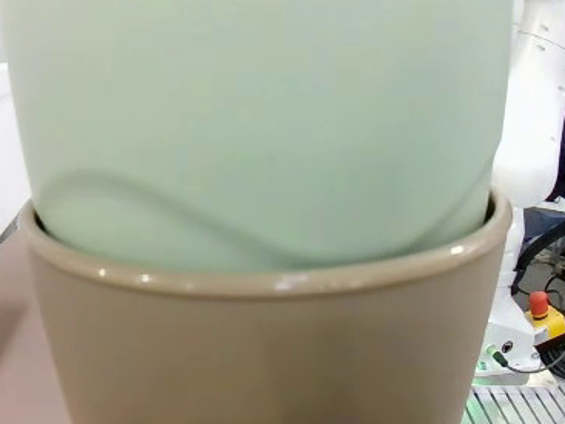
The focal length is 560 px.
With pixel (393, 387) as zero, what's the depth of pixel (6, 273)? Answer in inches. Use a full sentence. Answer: The front-to-back separation from pixel (393, 387) back to pixel (6, 273) is 24.7 inches.
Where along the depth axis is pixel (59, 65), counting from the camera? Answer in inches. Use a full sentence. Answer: Pixel (59, 65) sits 2.4 inches from the camera.
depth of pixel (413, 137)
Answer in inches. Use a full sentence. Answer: The picture puts pixel (413, 137) at a depth of 2.6 inches.
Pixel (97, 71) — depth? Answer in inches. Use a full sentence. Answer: The distance from the camera to pixel (97, 71) is 2.4 inches.
